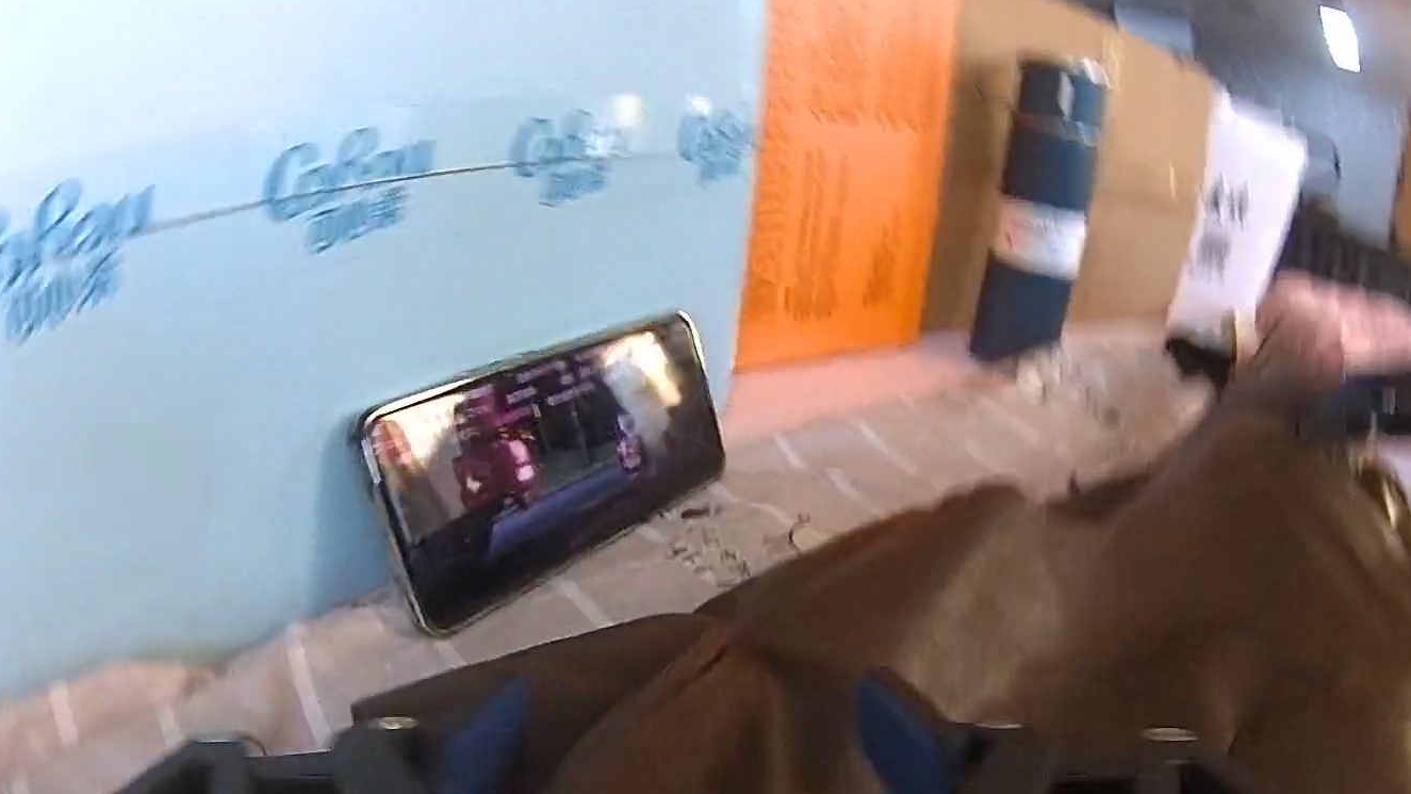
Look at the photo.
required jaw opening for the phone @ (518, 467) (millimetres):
70
